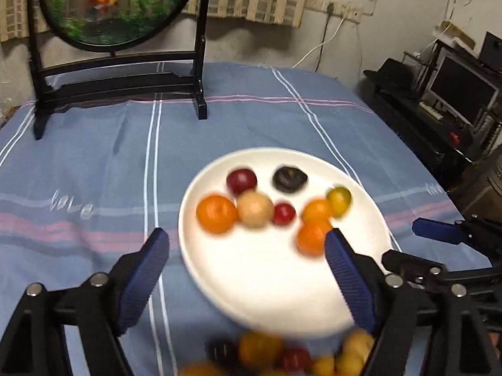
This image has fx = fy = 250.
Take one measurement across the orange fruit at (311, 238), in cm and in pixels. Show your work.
Real span ≈ 4.1 cm
Edge pixels: (305, 256), (318, 220)
Span in the image = sqrt((318 - 305)^2 + (256 - 220)^2) = 38 px
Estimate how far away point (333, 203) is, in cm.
29.8
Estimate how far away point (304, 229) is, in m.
0.257
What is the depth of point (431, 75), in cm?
115.0
